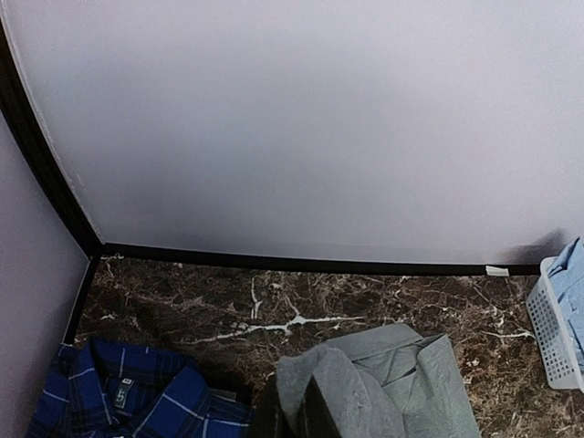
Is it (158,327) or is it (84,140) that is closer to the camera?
(84,140)

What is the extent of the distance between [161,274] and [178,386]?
234 millimetres

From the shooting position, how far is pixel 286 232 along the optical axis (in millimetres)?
490

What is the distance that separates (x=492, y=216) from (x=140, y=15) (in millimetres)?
566

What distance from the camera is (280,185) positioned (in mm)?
414

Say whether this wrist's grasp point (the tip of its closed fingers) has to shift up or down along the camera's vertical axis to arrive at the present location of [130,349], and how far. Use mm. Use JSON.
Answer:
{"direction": "down", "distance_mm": 100}

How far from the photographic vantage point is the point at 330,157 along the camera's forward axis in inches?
14.78

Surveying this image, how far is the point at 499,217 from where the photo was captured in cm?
44.5

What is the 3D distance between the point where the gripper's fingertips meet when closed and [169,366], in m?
0.280

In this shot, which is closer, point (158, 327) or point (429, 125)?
point (429, 125)

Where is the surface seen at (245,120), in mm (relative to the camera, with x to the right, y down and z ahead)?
(-43, -111, 339)

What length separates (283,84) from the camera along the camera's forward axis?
0.995 feet

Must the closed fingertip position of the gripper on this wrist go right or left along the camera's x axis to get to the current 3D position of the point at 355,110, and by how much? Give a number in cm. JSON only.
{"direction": "right", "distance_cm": 7.6}

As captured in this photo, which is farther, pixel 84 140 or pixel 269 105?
pixel 84 140

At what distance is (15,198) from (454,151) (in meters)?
0.596

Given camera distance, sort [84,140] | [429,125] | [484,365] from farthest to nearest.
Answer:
[484,365] → [84,140] → [429,125]

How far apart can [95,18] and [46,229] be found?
33.2 centimetres

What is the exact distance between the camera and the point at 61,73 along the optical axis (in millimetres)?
277

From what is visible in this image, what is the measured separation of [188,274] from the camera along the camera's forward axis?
49.3 centimetres

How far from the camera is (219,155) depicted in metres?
0.378

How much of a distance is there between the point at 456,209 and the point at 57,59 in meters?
0.584

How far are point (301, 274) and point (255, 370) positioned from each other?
0.575 ft

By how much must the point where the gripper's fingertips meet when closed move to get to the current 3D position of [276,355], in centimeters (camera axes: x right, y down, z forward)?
(-1.4, 13.9, 32.8)

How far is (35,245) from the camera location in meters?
0.372

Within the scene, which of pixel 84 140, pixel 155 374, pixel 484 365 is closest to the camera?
pixel 155 374

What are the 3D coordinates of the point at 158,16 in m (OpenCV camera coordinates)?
(-0.122, -0.197, 0.243)

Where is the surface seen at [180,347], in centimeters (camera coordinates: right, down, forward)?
(-15.2, 18.5, 41.5)
